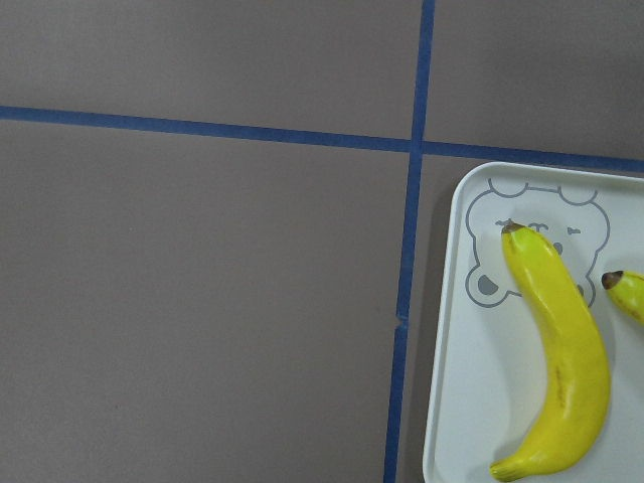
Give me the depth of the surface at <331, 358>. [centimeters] 36.2 cm from the camera.
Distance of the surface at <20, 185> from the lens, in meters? 0.356 m.
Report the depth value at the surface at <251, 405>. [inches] Approximately 14.2 in.
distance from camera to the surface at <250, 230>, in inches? Its depth is about 14.2 in.
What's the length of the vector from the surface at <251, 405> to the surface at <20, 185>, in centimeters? Straight line: 24.4 cm.
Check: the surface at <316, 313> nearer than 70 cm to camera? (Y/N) Y
